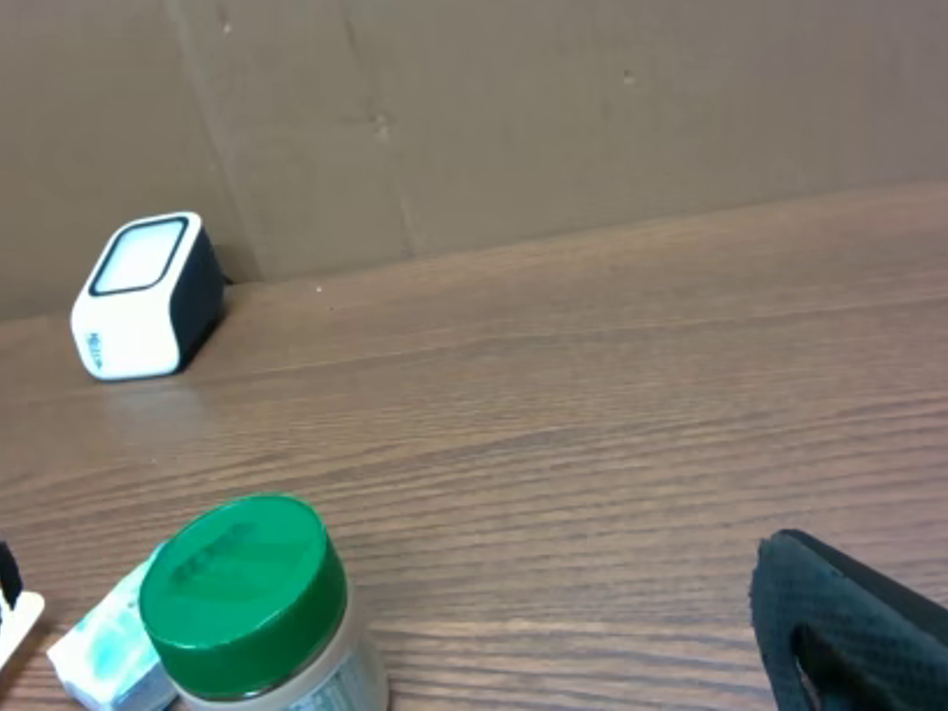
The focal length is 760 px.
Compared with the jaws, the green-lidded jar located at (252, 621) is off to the left.
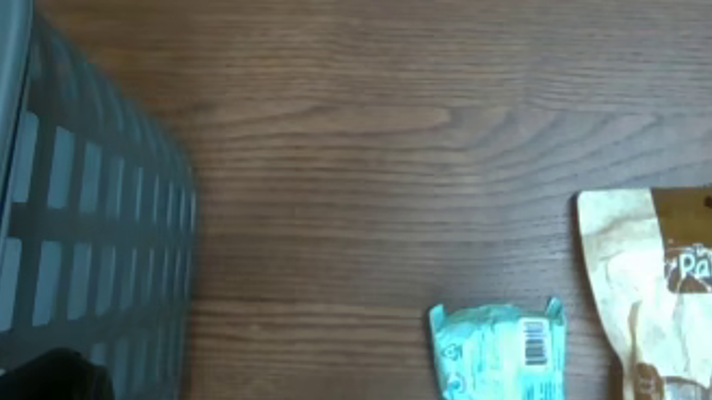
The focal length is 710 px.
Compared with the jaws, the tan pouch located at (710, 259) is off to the right.
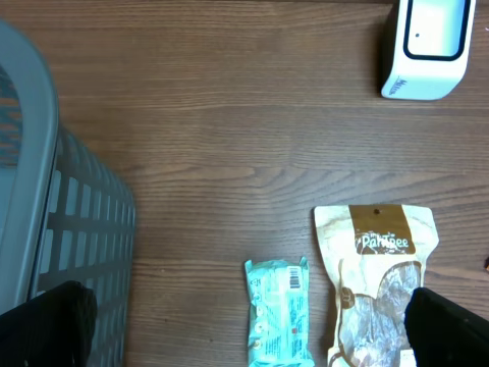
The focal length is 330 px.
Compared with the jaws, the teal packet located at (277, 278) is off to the right.
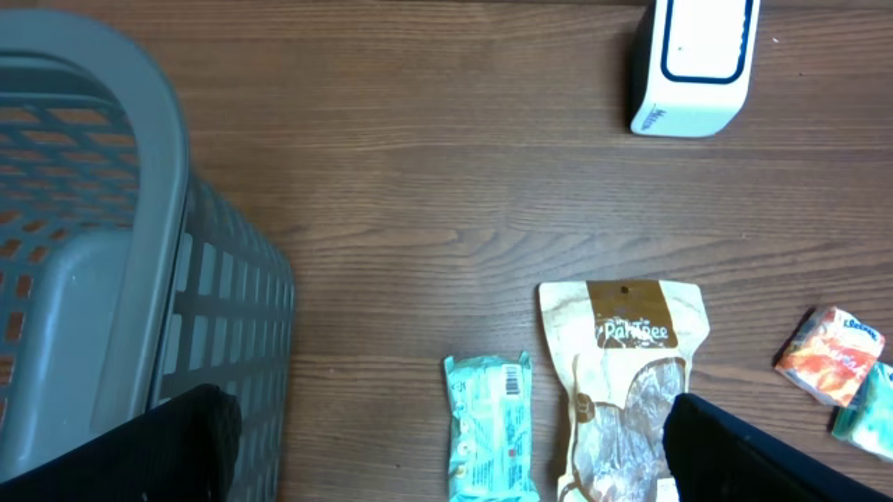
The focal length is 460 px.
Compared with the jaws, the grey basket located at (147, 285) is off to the left.
